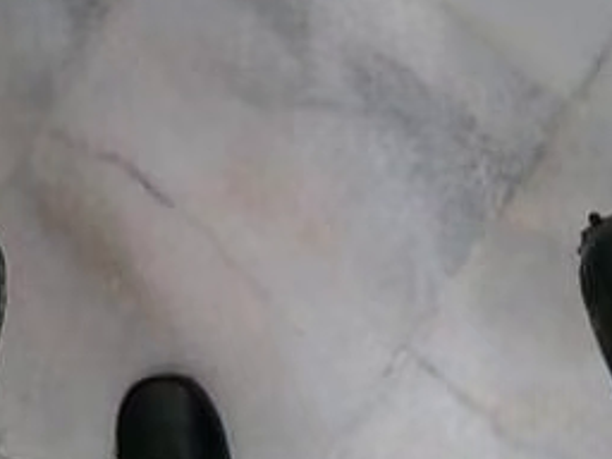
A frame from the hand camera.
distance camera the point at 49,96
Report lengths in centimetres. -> About 62.7 centimetres.
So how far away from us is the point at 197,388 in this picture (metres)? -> About 0.631 metres.
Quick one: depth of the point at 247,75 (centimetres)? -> About 63.8 centimetres.
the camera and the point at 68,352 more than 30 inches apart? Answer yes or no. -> No.
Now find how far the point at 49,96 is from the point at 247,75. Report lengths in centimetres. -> About 13.4 centimetres.
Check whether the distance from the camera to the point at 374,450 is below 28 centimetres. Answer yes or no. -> No.
